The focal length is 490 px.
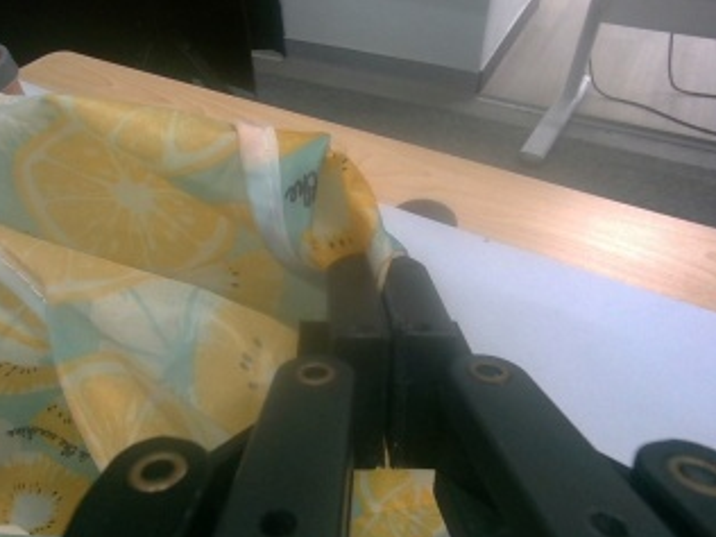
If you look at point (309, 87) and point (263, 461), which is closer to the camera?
point (263, 461)

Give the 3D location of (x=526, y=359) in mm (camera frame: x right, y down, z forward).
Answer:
(91, 49, 274)

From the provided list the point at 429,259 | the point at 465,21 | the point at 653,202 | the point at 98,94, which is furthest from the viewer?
the point at 465,21

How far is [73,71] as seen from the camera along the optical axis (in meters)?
0.56

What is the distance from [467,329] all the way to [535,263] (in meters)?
0.07

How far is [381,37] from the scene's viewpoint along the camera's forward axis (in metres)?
1.68

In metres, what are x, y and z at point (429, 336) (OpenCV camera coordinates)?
(0.011, 0.011, 0.078)

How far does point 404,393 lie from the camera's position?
0.260ft

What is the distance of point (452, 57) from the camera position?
1.62 metres

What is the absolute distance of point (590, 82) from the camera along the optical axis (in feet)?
5.31

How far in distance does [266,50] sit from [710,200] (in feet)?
5.00

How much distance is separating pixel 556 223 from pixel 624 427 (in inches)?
6.28

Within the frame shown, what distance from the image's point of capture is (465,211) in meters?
0.37

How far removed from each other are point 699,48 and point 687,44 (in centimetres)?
4.3

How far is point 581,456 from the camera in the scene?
5.7 cm

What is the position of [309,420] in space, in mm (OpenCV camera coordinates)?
(-6, 19, 62)

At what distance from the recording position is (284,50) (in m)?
1.88

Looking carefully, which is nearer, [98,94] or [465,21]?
[98,94]

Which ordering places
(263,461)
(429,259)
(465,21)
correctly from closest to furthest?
(263,461), (429,259), (465,21)

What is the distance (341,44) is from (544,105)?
0.74m

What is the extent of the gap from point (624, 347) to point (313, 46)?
179.5cm

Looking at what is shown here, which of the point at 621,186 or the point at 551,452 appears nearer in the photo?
the point at 551,452

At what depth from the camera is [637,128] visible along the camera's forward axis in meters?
1.47
